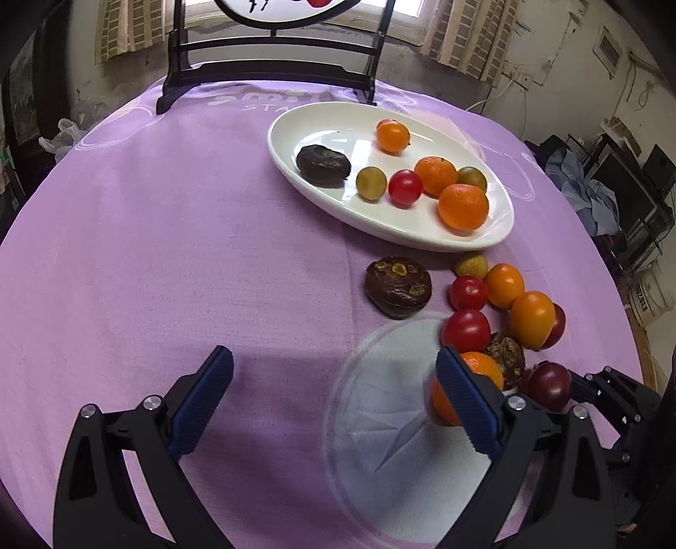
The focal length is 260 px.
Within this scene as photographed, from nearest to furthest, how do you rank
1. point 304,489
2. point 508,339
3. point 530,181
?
point 304,489, point 508,339, point 530,181

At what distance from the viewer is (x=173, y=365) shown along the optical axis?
0.118m

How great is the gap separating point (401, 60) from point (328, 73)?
0.708 metres

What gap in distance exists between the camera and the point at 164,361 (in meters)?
0.118

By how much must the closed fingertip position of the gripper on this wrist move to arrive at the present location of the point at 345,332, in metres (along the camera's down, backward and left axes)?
(-0.003, -0.020, -0.007)

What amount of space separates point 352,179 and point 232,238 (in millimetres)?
118

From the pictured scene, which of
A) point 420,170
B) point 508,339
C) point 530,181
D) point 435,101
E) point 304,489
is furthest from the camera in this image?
point 435,101

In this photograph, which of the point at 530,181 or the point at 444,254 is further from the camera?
the point at 530,181

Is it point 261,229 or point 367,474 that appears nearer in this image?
point 367,474

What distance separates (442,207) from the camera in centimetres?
19.7

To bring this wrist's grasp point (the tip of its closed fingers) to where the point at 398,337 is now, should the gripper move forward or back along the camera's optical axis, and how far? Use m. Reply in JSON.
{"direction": "forward", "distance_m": 0.024}

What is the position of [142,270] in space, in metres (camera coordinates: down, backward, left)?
(-0.005, -0.143, 0.131)

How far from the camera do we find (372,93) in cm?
32.9

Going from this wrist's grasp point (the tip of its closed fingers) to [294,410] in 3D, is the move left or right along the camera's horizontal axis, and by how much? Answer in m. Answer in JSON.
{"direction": "left", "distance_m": 0.021}

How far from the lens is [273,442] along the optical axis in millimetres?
109

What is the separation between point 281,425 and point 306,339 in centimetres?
5.1

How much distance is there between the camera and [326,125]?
272 mm

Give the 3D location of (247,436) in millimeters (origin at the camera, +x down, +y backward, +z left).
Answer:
(80, -109, 44)

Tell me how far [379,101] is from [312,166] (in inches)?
13.04

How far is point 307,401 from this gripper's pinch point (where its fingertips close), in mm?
33

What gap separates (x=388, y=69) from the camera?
0.774 meters

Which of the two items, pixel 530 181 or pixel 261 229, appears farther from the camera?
pixel 530 181

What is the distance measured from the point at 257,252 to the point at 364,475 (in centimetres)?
15.1

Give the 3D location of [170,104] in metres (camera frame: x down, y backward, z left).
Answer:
(-0.292, -0.298, 0.274)

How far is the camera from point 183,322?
0.436 feet

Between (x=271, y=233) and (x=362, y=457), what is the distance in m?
0.155

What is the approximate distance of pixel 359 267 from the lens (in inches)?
6.99
